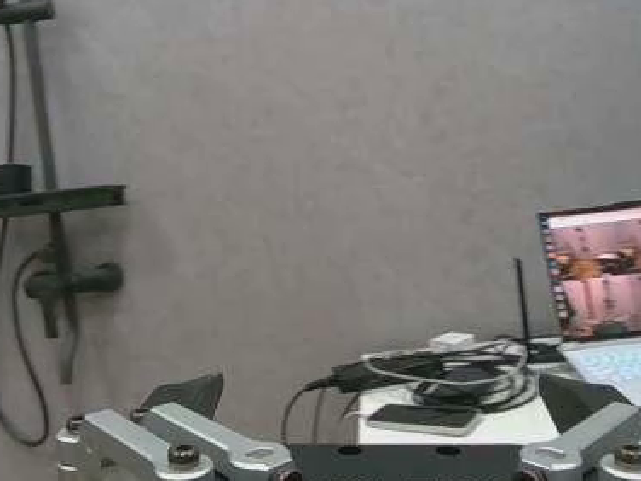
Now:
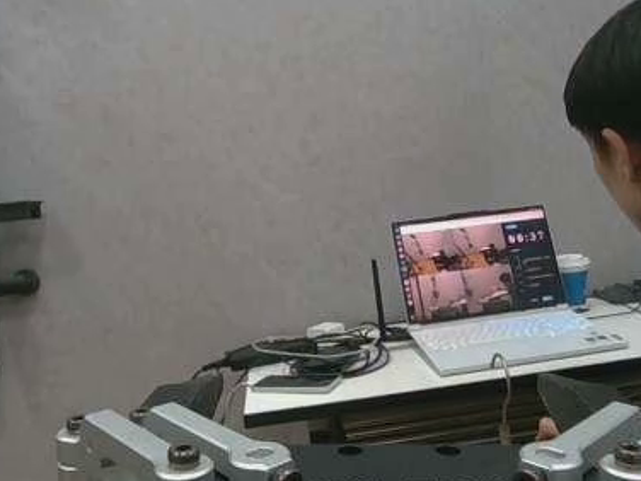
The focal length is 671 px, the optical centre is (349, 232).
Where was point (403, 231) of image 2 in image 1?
[553, 223]
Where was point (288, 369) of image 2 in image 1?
[411, 395]
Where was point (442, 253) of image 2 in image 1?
[606, 253]
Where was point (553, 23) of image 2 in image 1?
out of view
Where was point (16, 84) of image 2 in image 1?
[99, 52]
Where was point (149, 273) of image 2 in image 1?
[245, 269]
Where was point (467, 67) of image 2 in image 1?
[633, 18]
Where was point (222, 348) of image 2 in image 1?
[329, 363]
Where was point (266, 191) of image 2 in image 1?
[381, 174]
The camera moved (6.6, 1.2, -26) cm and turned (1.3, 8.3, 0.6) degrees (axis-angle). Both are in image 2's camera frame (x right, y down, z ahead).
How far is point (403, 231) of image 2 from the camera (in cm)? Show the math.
Same point in image 1: (553, 223)
Lens distortion: small
Corrected for the turn = (553, 223) rotated by (-1.3, -8.3, -0.6) degrees = (451, 237)
Disparity in x = 451 - 403 = 48 px
Pixels from centre = 451 - 349 = 102 px
Depth = (focal length * move right - pixels from centre * move ahead) / disparity = (671 * 6.6 - 102 * (-26)) / 48 = (4428.6 - (-2652)) / 48 = 7080.6 / 48 = 147.5 cm
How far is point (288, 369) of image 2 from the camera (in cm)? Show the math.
Same point in image 1: (411, 395)
Lens distortion: small
Corrected for the turn = (411, 395) rotated by (-1.3, -8.3, -0.6) degrees = (315, 411)
Disparity in y = 411 - 369 = 42 px
Pixels from centre = 411 - 232 = 179 px
Depth = (focal length * move down - pixels from centre * move ahead) / disparity = (671 * 1.2 - 179 * (-26)) / 42 = (805.2 - (-4654)) / 42 = 5459.2 / 42 = 130.0 cm
